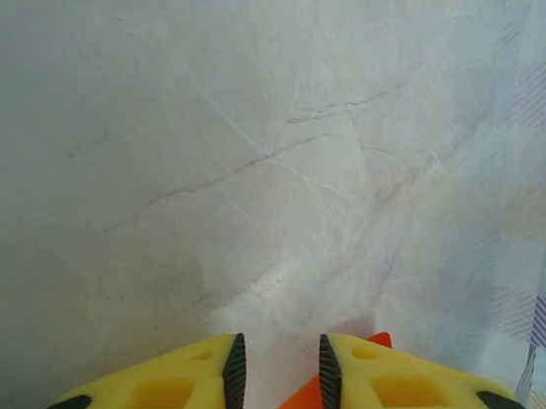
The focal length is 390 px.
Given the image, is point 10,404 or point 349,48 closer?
point 10,404

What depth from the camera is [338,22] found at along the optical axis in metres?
0.115

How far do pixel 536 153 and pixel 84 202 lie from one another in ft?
1.390

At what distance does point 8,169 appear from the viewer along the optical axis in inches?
2.39

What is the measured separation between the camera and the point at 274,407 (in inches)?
4.77

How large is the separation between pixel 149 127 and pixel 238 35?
3.1cm

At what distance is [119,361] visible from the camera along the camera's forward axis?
0.080 m

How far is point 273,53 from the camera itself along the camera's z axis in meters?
0.098

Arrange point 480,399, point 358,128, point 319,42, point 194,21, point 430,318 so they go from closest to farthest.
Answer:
point 480,399 < point 194,21 < point 319,42 < point 358,128 < point 430,318

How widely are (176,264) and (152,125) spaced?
3.1 cm

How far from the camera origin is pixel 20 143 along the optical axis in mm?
61

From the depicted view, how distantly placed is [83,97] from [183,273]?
0.138 feet

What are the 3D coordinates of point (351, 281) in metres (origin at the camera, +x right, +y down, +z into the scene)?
(0.029, 0.029, 0.144)

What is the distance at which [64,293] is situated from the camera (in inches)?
2.74

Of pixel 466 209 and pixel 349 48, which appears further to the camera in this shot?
pixel 466 209

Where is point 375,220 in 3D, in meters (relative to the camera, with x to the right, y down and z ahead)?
(0.040, 0.006, 0.150)

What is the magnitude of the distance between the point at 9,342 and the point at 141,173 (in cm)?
3.6

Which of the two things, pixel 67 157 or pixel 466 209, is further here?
pixel 466 209

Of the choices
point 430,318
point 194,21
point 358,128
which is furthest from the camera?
point 430,318

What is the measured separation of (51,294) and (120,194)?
21 millimetres

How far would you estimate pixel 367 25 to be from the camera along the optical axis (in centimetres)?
12.6

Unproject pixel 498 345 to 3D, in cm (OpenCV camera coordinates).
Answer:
(22.6, 14.1, 38.2)

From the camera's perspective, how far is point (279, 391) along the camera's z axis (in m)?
0.122
